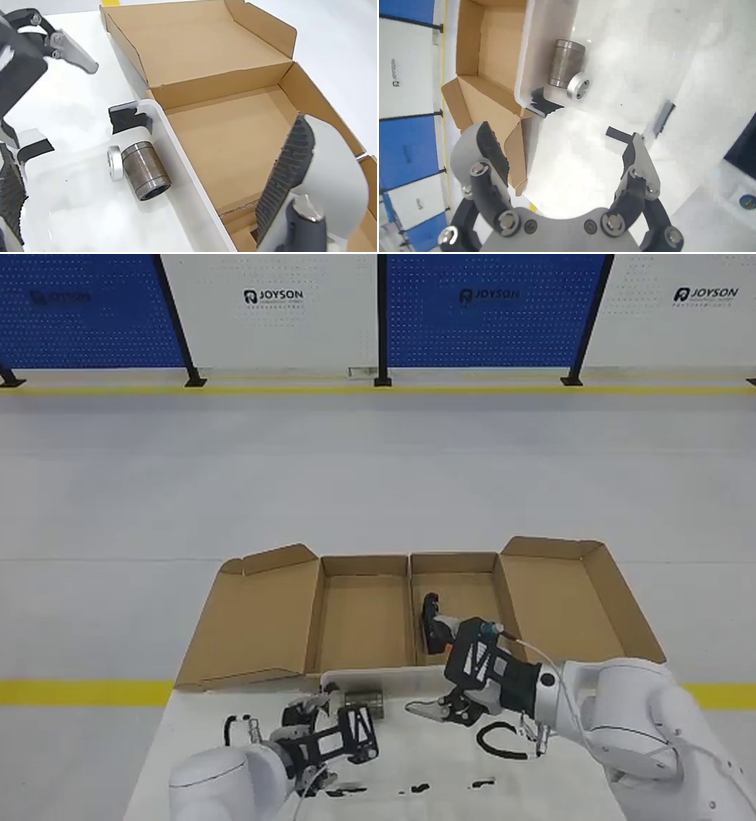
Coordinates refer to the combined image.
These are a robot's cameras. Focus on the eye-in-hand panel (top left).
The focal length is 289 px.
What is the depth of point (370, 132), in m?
1.483
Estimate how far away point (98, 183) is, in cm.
42.3
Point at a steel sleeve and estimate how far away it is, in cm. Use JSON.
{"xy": [148, 173], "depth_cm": 39.1}
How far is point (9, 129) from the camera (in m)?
0.299
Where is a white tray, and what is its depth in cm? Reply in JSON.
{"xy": [203, 224], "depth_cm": 35.7}
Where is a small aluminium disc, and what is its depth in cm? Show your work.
Location: (116, 163)
Edge pixels: (113, 145), (116, 180)
Size in the image = sqrt((116 - 113)^2 + (180 - 145)^2) = 35 px
Physical size: about 4.9 cm
Depth = focal length * physical size / size in the image = 289 * 4.9 / 35 = 40.5 cm
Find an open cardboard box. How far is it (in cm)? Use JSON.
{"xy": [246, 123], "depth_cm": 53.1}
